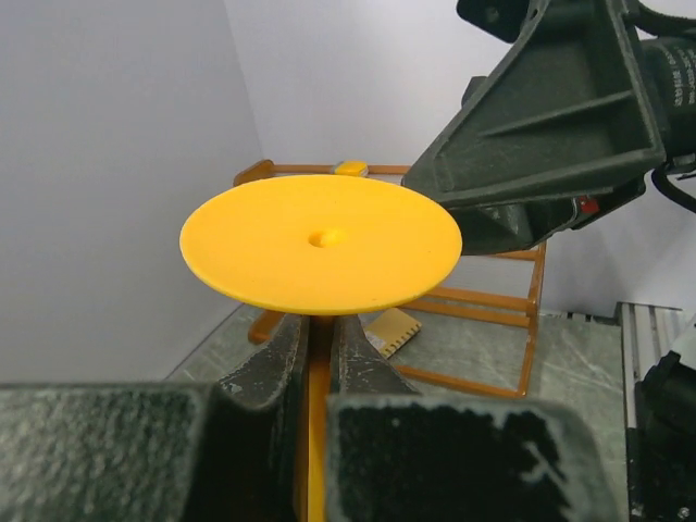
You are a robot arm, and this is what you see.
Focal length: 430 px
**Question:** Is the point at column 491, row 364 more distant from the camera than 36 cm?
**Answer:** yep

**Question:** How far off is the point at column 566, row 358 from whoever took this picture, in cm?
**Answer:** approximately 66.8 cm

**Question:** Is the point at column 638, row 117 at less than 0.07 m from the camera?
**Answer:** nope

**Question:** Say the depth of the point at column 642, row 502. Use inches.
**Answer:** approximately 18.5 in

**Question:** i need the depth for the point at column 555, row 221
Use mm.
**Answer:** approximately 197 mm

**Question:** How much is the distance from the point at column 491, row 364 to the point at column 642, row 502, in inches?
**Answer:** approximately 10.0 in

